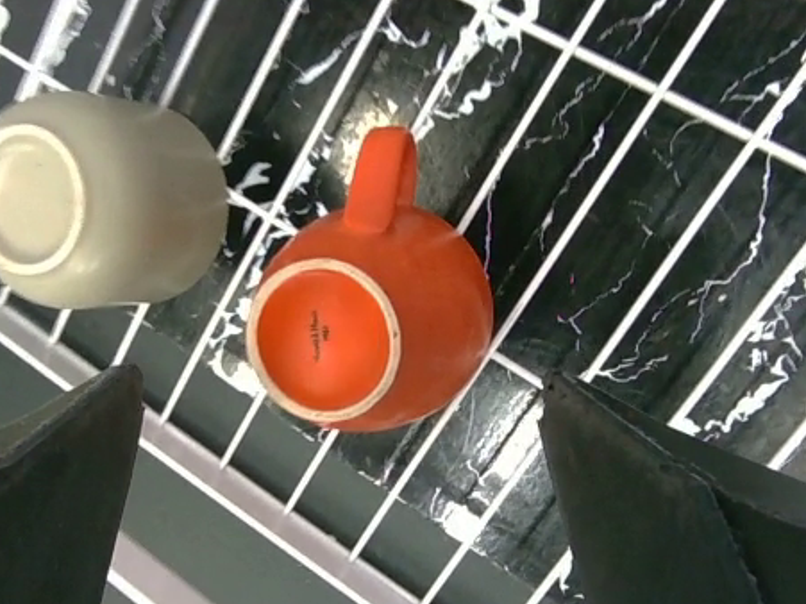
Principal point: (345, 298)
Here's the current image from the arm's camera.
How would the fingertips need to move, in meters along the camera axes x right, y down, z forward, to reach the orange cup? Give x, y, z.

(0.007, -0.017, 0.006)

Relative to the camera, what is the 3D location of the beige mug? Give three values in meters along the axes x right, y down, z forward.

(-0.065, -0.025, 0.180)

